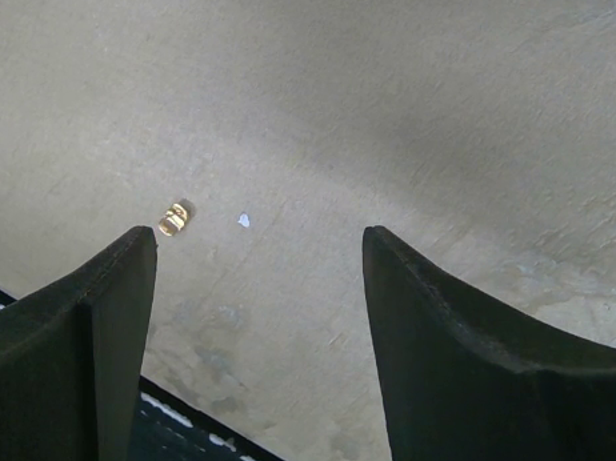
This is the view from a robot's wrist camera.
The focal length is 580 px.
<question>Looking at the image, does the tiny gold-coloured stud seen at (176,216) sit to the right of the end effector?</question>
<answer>nope</answer>
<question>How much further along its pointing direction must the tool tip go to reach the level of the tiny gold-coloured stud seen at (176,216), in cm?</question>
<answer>6.3</answer>
